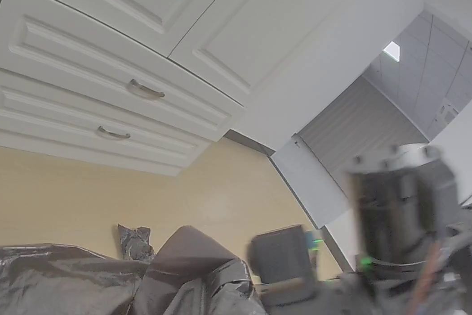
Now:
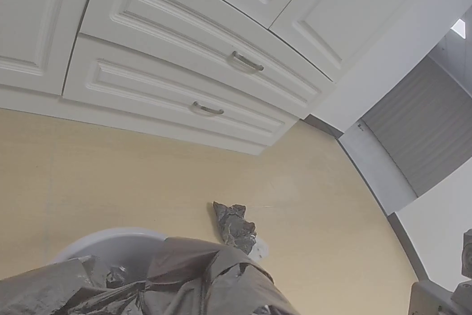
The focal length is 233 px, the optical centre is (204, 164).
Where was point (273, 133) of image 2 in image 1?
[187, 155]
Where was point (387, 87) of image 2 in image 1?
[317, 107]
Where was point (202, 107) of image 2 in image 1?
[108, 132]
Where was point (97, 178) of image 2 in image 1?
[1, 201]
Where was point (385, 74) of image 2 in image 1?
[314, 95]
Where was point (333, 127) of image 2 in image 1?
[263, 145]
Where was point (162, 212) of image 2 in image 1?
[63, 235]
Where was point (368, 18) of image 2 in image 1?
[276, 44]
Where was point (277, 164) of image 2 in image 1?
[197, 185]
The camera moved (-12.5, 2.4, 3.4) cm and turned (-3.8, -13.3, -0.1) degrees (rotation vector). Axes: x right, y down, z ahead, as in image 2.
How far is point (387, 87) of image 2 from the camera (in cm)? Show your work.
Match in image 1: (317, 107)
Lens distortion: too large to triangulate
Depth ≈ 184.7 cm
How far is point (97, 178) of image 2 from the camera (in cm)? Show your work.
Match in image 1: (1, 201)
Lens distortion: too large to triangulate
Depth ≈ 53.5 cm
